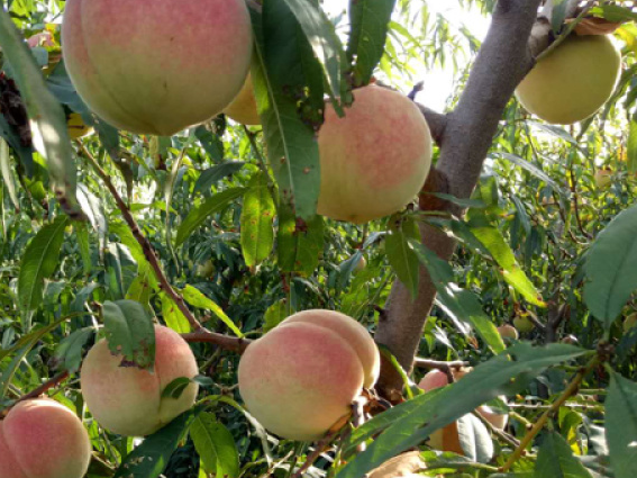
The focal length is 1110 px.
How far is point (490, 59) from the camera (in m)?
0.604
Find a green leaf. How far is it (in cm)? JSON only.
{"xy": [442, 411], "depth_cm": 40.9}
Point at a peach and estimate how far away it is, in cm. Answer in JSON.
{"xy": [307, 373], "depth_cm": 55.7}
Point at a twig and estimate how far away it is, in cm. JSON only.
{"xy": [142, 241], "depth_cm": 63.8}
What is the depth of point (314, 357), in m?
0.560
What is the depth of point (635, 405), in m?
0.410
